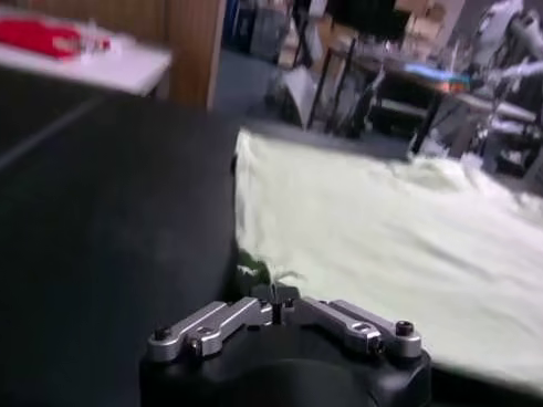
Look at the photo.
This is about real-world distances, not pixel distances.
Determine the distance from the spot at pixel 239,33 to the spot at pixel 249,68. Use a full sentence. The distance separating the spot at pixel 239,33 and the spot at pixel 249,68 is roughly 1649 millimeters.
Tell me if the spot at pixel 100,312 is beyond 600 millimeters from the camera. No.
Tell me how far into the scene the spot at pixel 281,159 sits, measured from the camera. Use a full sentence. The camera depth at the spot at pixel 281,159 is 554 millimeters.
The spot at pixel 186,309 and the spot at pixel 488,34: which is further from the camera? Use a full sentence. Between the spot at pixel 186,309 and the spot at pixel 488,34, the one lying at greater depth is the spot at pixel 488,34.
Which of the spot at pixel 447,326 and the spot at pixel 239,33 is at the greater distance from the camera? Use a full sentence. Looking at the spot at pixel 447,326 and the spot at pixel 239,33, the one further back is the spot at pixel 239,33.
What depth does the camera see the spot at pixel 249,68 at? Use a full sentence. The distance between the camera and the spot at pixel 249,68 comes out to 5282 millimeters.
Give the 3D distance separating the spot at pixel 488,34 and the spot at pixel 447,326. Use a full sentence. A string stretched from the spot at pixel 488,34 to the spot at pixel 447,326 would measure 2919 millimeters.
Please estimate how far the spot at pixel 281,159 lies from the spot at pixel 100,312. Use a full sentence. The Euclidean distance from the spot at pixel 281,159 to the spot at pixel 100,312 measures 365 millimeters.
